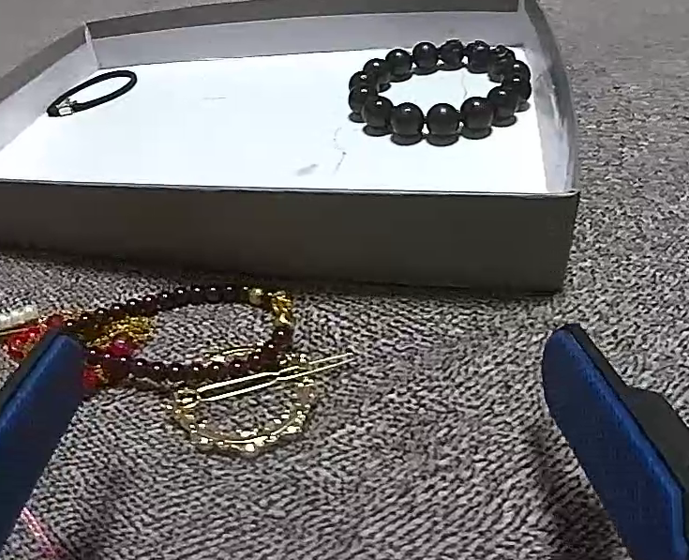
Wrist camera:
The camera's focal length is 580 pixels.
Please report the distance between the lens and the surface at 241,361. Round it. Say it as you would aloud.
Sixteen centimetres.
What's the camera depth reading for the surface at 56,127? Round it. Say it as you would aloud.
Thirty centimetres.
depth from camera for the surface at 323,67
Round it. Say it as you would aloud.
Thirty centimetres.
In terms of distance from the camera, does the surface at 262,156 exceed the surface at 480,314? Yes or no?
Yes.
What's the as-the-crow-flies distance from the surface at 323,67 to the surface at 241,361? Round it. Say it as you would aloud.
Twenty centimetres.
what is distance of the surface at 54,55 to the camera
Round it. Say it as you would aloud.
Thirty-two centimetres.
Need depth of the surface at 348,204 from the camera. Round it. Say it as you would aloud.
Sixteen centimetres.
